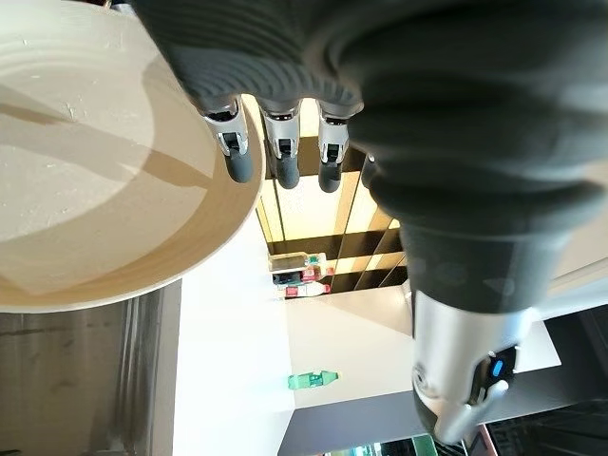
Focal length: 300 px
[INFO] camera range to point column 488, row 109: 4.7 centimetres
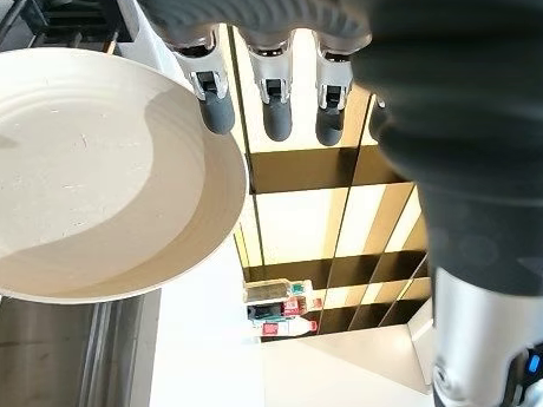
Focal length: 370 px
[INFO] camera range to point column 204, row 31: 10.7 centimetres
